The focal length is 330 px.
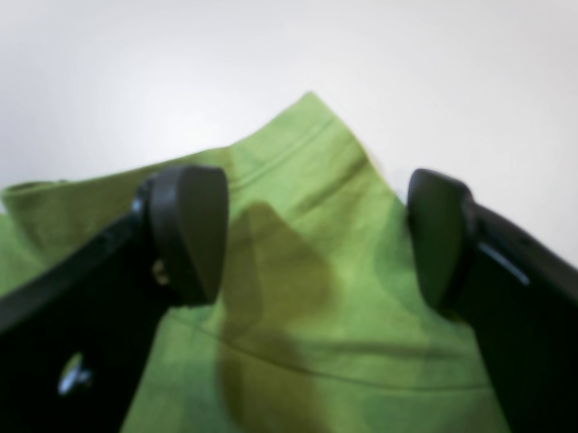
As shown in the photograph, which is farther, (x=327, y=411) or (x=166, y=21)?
(x=166, y=21)

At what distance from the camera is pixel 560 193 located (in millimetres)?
107

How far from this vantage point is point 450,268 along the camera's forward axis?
0.247 feet

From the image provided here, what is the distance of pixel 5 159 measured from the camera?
16.2 centimetres

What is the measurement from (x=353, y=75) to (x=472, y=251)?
0.090 meters

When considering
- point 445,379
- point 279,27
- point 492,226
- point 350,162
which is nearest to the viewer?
point 492,226

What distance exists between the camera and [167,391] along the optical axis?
0.346 ft

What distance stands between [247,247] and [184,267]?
3.3cm

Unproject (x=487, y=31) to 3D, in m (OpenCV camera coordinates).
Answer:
(0.078, -0.073, 0.123)

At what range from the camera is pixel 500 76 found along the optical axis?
119 mm

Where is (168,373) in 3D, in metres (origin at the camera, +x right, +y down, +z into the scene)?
(-0.037, 0.049, 0.106)

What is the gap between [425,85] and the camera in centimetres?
12.5

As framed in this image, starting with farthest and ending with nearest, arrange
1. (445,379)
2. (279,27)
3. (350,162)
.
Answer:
1. (279,27)
2. (350,162)
3. (445,379)

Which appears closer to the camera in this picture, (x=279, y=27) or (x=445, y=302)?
(x=445, y=302)

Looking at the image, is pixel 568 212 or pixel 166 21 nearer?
pixel 568 212

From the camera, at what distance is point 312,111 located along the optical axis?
13.3 cm

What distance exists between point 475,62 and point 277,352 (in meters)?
0.128

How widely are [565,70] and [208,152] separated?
14.1 cm

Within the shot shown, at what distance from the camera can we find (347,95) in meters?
0.131

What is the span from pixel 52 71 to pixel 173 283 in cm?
14.4

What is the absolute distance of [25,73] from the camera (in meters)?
0.168

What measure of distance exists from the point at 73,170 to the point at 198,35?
81 millimetres

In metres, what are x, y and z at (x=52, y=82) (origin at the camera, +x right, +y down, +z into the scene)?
(-0.110, -0.063, 0.164)
